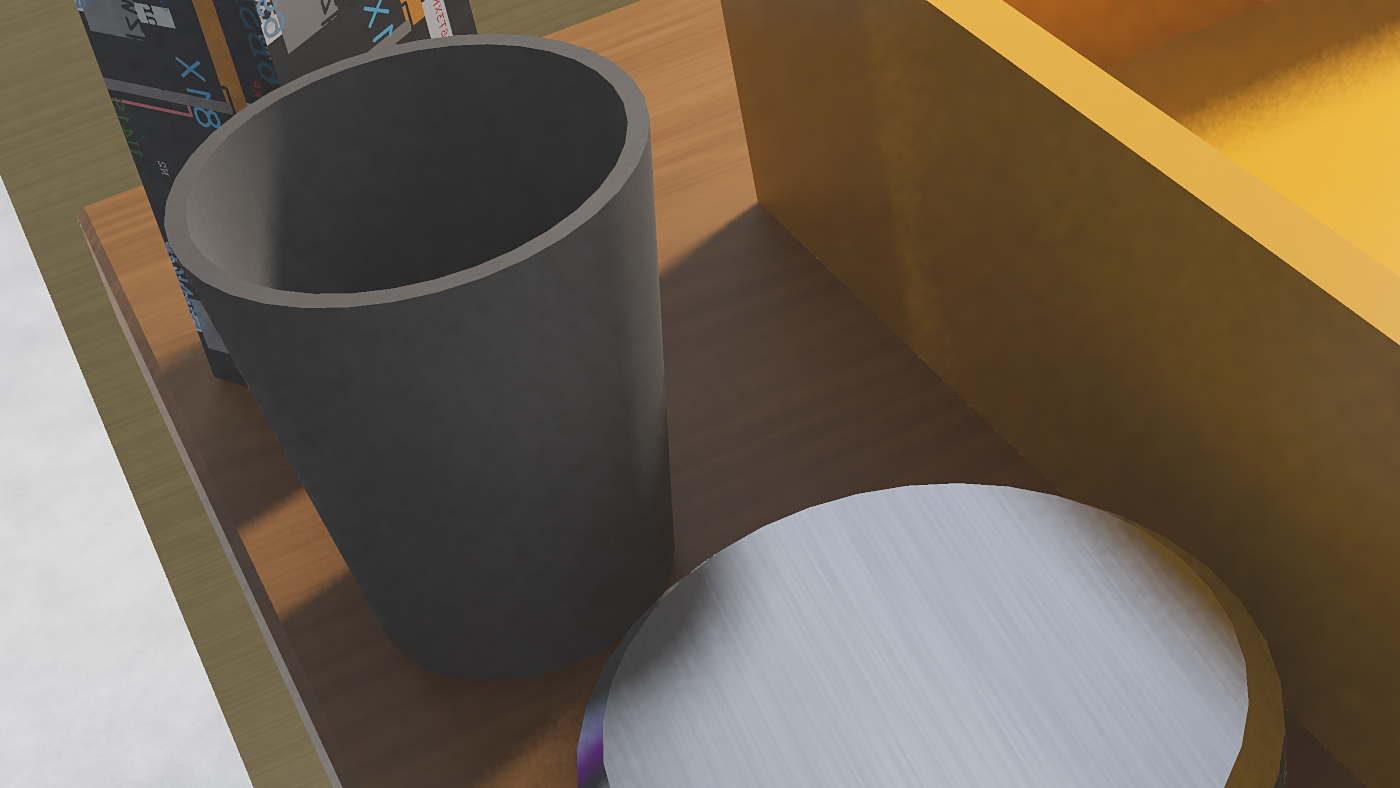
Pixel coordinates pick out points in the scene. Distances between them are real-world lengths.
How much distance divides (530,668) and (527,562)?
0.89 inches

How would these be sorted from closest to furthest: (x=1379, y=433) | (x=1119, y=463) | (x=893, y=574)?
(x=1379, y=433) < (x=893, y=574) < (x=1119, y=463)

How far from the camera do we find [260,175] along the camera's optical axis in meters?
0.341

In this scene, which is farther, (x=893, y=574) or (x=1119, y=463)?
(x=1119, y=463)

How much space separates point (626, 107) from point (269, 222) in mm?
58

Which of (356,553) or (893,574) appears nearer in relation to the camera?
(893,574)

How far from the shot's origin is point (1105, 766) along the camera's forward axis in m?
0.269

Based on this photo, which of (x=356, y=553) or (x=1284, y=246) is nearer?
(x=1284, y=246)

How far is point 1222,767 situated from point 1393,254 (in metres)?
0.149

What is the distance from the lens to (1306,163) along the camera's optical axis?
1.355 feet

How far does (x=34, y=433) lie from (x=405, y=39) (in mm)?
1251

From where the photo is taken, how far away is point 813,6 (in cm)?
37.4

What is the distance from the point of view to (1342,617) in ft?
0.963

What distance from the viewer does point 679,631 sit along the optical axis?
0.299m

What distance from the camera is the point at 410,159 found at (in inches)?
13.93

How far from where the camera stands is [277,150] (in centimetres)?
34.3

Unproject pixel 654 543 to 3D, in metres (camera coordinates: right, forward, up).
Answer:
(-0.007, 0.350, -0.022)

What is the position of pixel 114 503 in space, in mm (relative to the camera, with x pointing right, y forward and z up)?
(-368, 1493, -69)

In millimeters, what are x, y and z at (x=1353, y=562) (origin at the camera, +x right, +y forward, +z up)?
(79, 285, -20)

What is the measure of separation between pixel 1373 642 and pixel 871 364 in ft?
0.404

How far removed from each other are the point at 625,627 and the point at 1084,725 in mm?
94

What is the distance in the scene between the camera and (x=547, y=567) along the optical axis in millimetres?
334

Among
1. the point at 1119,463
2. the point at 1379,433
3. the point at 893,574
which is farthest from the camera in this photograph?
the point at 1119,463
